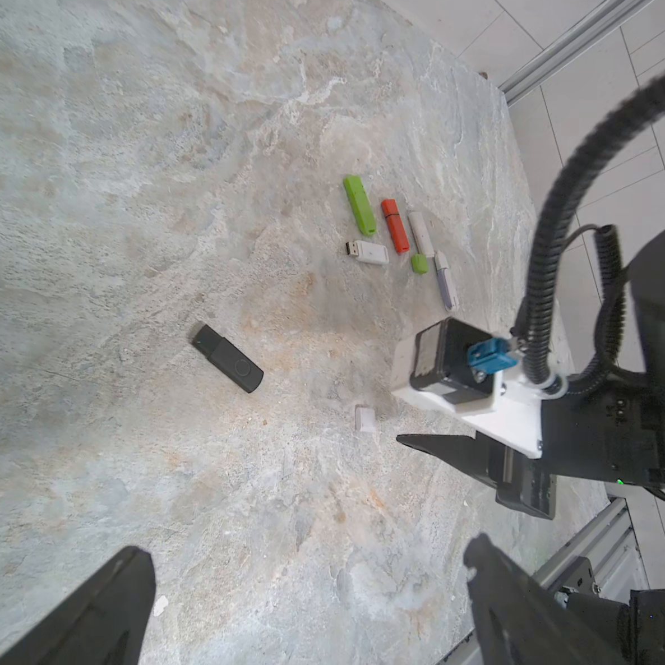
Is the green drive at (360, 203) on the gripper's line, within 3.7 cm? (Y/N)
N

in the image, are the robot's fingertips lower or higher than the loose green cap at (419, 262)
Lower

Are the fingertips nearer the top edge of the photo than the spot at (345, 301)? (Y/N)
N

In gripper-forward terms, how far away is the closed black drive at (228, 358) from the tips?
15.9 cm

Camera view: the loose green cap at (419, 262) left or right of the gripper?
Right

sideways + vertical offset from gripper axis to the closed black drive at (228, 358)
5.6 cm left and 3.3 cm down

